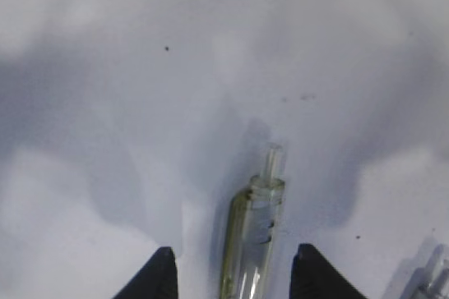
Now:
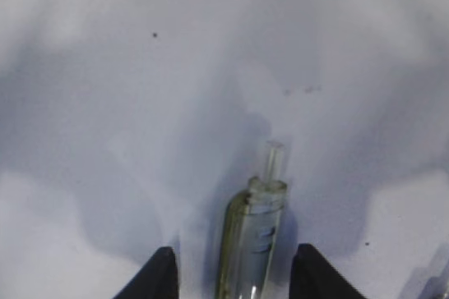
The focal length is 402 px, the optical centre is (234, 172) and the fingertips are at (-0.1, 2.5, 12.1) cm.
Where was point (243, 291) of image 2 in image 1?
[246, 279]
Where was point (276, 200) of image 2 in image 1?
[275, 195]
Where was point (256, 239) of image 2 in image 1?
[257, 231]
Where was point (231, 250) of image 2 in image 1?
[234, 242]
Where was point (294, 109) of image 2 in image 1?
[291, 115]
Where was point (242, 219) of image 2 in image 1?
[244, 214]
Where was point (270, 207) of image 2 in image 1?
[270, 202]
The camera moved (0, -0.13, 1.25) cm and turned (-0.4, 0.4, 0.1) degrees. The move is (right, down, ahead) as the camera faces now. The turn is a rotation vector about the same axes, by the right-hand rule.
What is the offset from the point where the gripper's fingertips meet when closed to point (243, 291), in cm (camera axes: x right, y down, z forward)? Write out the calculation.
Same point in image 1: (246, 279)
Lens distortion: small
Without the rotation = (246, 279) rotated by (0.4, -0.4, -0.1) degrees = (243, 276)
Parallax in y = 276 - 291 = -15 px
Pixels from centre = 276 - 172 = 104 px
Depth = (focal length × move down - pixels from centre × move ahead) / parallax = (402 × (-0.13) - 104 × 1.25) / (-15) = (-52.26 - 130) / (-15) = -182.26 / (-15) = 12.2 cm
Right of the camera = (x - centre x) × depth / focal length = (243 - 234) × 12.2 / 402 = 0.3 cm
Down from the camera = (y - centre y) × depth / focal length = (291 - 172) × 12.2 / 402 = 3.6 cm
From the fingertips = (right, down, depth) - fingertips = (0.3, 3.6, 12.2) - (-0.1, 2.5, 12.1) = (0.4, 1.1, 0.1) cm
Between the fingers? yes
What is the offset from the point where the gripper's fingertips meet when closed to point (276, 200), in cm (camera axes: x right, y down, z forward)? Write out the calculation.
Same point in image 1: (275, 195)
Lens distortion: small
Without the rotation = (275, 195) rotated by (0.4, -0.4, -0.1) degrees = (272, 192)
Parallax in y = 192 - 200 = -8 px, too small to triangulate
Depth by eye ≈ 11.1 cm
Right of the camera = (x - centre x) × depth / focal length = (276 - 234) × 11.1 / 402 = 1.2 cm
Down from the camera = (y - centre y) × depth / focal length = (200 - 172) × 11.1 / 402 = 0.8 cm
From the fingertips = (right, down, depth) - fingertips = (1.2, 0.8, 11.1) - (-0.1, 2.5, 12.1) = (1.3, -1.7, -1.0) cm
Between the fingers? no
